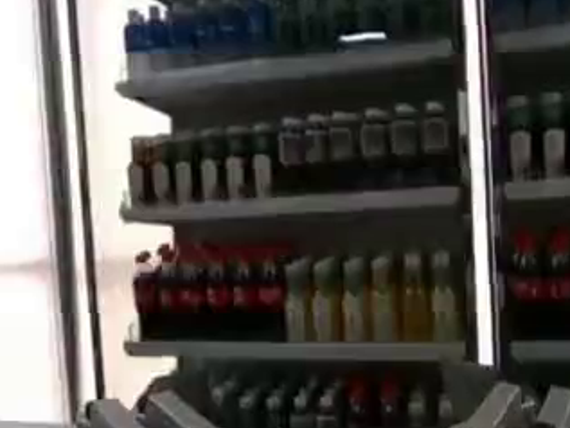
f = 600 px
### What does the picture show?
A gripper's fingers at the bottom edge face a tall, dim display case with rows of bottled drinks on its shelves.

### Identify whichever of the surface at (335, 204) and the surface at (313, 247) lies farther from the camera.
the surface at (313, 247)

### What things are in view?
Rows of bottles, shelves, bright vertical frame strips and grey gripper fingers.

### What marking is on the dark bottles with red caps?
Red labels

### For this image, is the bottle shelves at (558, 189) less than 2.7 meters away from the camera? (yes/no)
yes

